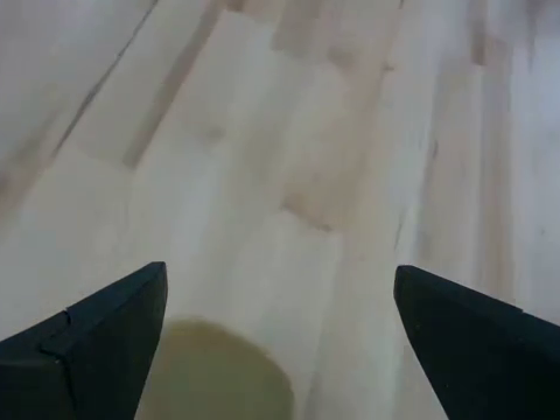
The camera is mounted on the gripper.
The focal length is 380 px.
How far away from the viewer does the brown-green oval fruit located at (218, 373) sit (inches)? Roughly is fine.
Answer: I'd estimate 7 in.
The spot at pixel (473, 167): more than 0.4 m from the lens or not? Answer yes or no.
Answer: no
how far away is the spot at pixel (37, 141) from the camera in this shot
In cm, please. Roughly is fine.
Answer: Its depth is about 20 cm.
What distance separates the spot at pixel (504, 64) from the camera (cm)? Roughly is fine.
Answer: The spot at pixel (504, 64) sits about 35 cm away.
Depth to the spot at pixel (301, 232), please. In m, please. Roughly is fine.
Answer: The spot at pixel (301, 232) sits about 0.23 m away.
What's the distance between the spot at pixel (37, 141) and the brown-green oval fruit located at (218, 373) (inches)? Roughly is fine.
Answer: Close to 6 in.
